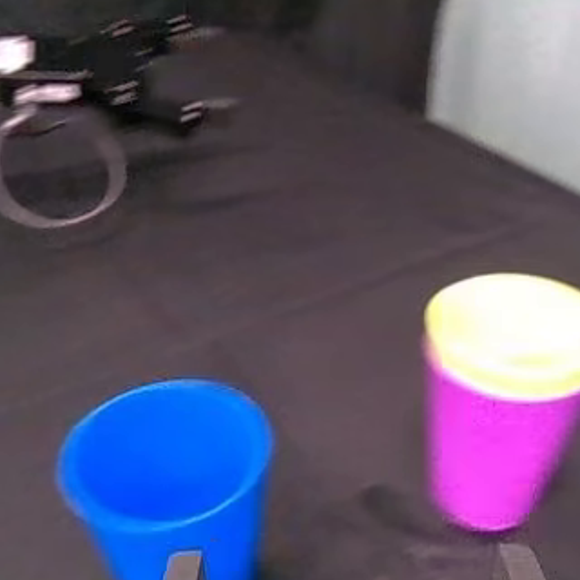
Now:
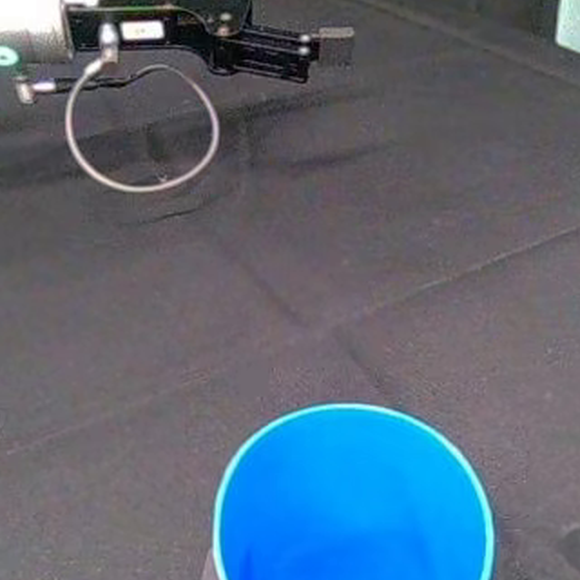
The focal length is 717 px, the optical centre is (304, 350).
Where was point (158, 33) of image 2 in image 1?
[72, 94]
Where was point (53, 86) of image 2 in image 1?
out of view
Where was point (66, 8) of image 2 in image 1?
out of view
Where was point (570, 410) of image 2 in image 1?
[383, 401]
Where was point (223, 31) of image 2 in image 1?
[122, 99]
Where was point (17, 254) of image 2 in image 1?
out of view
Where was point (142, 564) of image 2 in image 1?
[44, 512]
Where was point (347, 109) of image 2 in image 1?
[237, 161]
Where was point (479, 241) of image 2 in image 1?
[332, 274]
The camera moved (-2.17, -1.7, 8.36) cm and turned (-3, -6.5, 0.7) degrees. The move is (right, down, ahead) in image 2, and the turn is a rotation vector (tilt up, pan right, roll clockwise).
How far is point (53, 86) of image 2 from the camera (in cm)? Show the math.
Same point in image 1: out of view, so can't triangulate
Depth by eye: about 42.4 cm
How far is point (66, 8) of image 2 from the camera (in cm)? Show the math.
Same point in image 1: out of view, so can't triangulate
Depth by eye: about 36.4 cm
